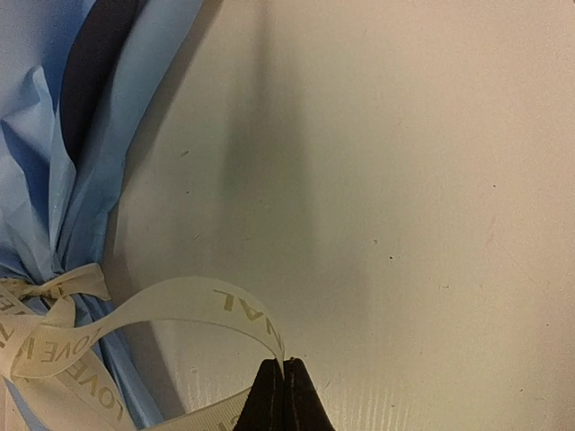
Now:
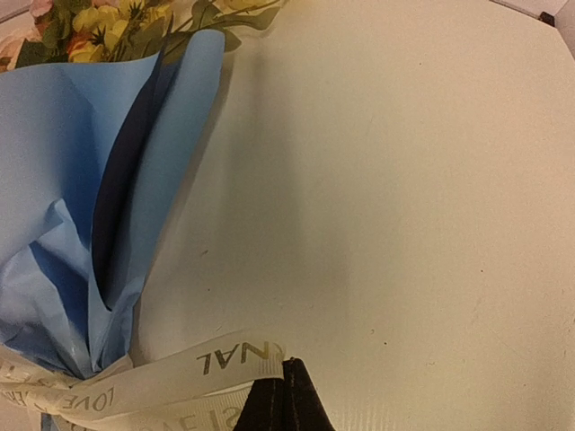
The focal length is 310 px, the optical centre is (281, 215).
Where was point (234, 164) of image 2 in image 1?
[223, 66]
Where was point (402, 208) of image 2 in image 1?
[404, 111]
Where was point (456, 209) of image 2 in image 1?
[463, 119]
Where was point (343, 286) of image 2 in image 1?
[340, 187]
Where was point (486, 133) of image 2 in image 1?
[490, 54]
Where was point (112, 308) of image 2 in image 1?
[74, 191]
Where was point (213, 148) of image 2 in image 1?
[201, 53]
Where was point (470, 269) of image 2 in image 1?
[482, 183]
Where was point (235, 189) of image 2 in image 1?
[222, 88]
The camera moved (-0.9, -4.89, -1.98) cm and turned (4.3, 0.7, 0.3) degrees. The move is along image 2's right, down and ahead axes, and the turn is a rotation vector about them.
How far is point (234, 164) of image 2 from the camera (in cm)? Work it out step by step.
Match in image 1: (223, 66)
Lens distortion: too large to triangulate
Estimated depth ≈ 21.4 cm
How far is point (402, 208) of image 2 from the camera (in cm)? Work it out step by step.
Match in image 1: (404, 111)
Lens distortion: too large to triangulate
Estimated depth ≈ 20.8 cm
